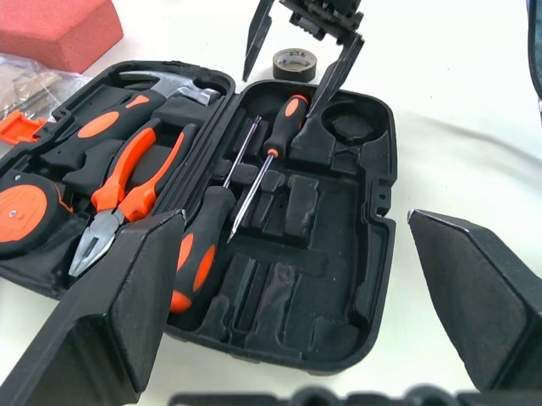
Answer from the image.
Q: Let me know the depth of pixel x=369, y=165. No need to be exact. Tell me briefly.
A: Around 25 cm.
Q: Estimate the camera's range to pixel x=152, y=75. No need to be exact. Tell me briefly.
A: Its depth is about 33 cm.
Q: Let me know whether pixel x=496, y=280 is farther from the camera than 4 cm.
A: Yes
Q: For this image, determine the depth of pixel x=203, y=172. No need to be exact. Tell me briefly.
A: That's 24 cm.
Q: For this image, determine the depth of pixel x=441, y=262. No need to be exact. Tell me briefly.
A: 9 cm from the camera.
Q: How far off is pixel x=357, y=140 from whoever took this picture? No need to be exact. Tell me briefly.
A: It's 28 cm away.
